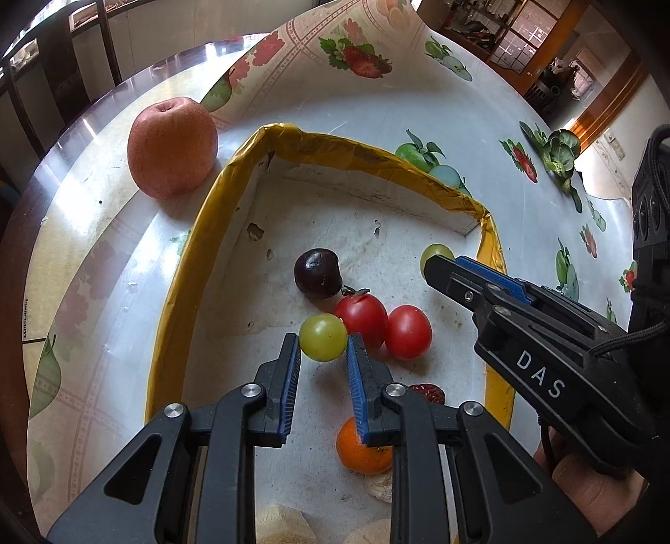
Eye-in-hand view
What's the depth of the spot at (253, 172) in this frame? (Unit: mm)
I'd say 146 millimetres.

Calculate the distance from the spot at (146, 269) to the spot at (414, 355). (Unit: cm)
Best guess: 17.3 centimetres.

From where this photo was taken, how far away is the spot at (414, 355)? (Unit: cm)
The camera is 13.3 centimetres from the spot at (414, 355).

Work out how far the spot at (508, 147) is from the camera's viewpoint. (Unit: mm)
The spot at (508, 147) sits about 246 millimetres away.

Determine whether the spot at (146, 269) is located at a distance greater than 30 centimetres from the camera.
No

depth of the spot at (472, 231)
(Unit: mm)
I'd say 188 millimetres.

